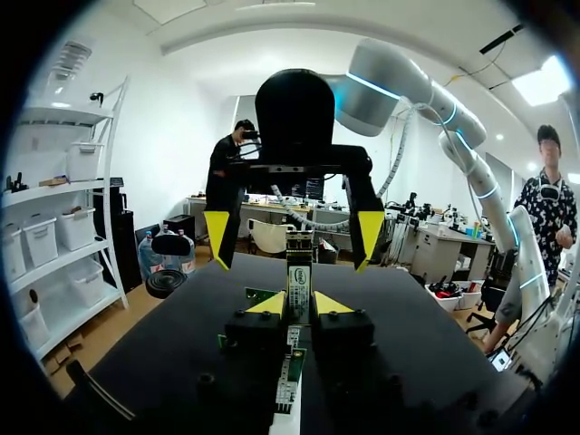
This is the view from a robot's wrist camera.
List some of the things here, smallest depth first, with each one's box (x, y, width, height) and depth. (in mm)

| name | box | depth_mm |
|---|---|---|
| black office chair | [145, 235, 46, 64] | 927 |
| white storage bin | [425, 285, 37, 28] | 1290 |
| clear water bottle | [138, 231, 26, 48] | 1420 |
| clear water bottle | [155, 224, 25, 46] | 1619 |
| clear water bottle | [179, 229, 16, 45] | 1667 |
| white chair | [246, 218, 50, 36] | 1778 |
| white desk | [187, 198, 124, 39] | 2464 |

